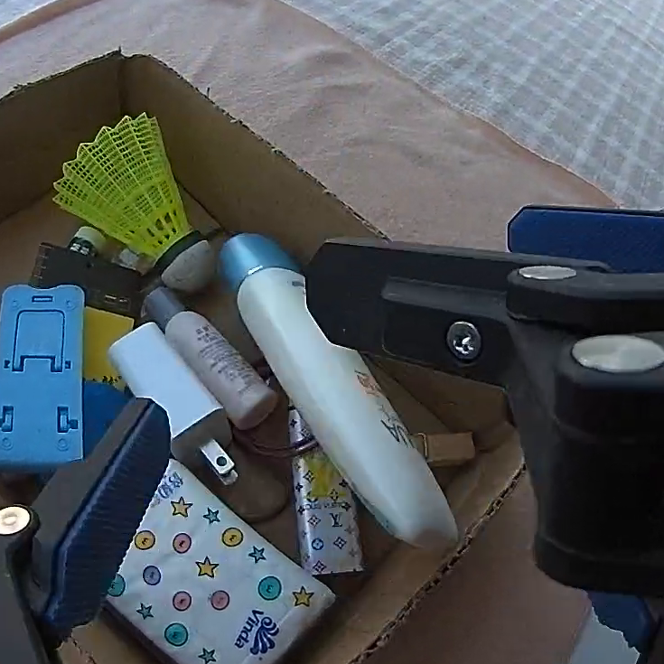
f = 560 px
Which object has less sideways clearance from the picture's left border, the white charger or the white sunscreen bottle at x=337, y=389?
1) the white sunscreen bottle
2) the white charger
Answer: 2
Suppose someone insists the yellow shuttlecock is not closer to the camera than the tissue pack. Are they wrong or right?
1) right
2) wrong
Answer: 1
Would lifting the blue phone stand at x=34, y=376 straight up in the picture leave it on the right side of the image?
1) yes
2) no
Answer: 2
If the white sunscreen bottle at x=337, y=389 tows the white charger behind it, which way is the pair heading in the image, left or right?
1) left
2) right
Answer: 2
